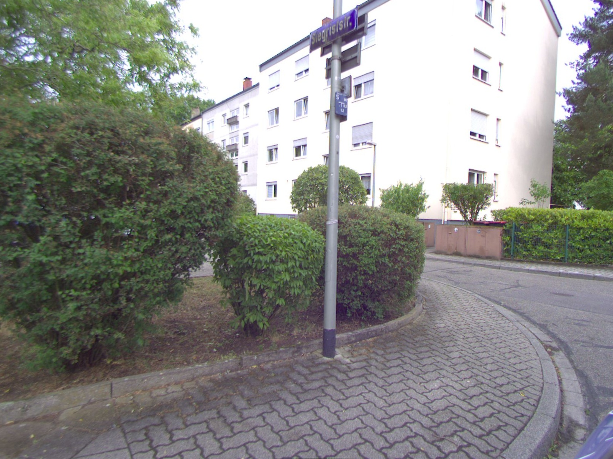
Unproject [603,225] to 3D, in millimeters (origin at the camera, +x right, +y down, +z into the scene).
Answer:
(9012, -117, 11289)

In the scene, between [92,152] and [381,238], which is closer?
[92,152]

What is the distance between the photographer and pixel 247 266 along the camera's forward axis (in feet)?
12.3

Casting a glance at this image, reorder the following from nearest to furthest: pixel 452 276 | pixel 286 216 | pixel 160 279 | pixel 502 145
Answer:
1. pixel 286 216
2. pixel 160 279
3. pixel 452 276
4. pixel 502 145

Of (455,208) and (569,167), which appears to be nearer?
(455,208)

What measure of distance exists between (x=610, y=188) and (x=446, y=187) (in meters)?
6.90

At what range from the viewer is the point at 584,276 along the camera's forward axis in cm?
1022

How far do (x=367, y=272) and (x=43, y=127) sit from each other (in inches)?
134

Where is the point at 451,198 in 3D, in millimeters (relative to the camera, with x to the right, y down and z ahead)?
(5442, -1123, 14091)

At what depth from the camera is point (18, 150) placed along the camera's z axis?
2214 mm

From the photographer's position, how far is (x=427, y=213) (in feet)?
59.8

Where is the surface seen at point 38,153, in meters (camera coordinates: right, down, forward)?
(-1.57, -0.43, 2.28)

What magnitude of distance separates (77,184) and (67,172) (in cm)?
8

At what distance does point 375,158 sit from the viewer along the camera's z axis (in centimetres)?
1684

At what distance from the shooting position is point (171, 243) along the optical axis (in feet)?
9.26

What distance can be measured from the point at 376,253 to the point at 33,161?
10.7ft

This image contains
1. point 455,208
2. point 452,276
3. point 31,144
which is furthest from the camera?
point 455,208

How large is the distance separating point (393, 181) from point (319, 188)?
12.1 m

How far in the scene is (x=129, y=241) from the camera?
258 cm

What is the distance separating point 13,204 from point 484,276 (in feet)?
31.4

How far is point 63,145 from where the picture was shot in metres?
2.32

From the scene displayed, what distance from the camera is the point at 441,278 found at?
8985 mm
